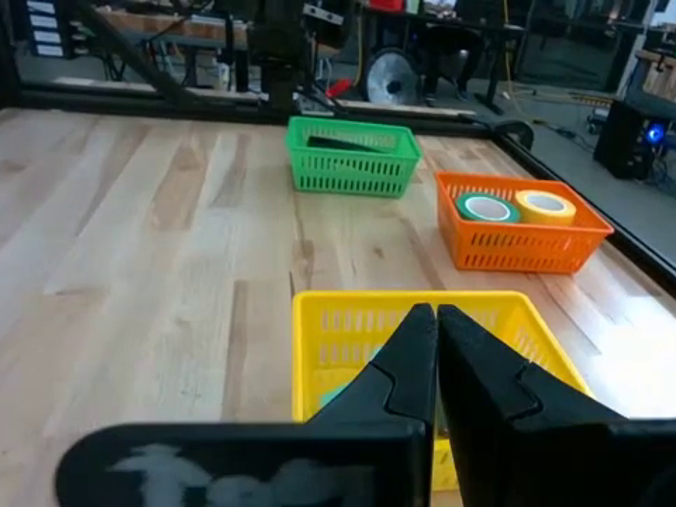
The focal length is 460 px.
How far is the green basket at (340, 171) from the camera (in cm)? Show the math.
Real span ≈ 13.9 cm
Opposite edges: (289, 152), (417, 162)
Span in the image = √((417 − 289)² + (162 − 152)²) = 128 px
Depth = focal length × real span ÷ span in the image = 460 × 13.9 ÷ 128 = 50.0 cm
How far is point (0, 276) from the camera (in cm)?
33.2
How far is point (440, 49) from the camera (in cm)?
376.3
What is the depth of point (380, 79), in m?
3.46
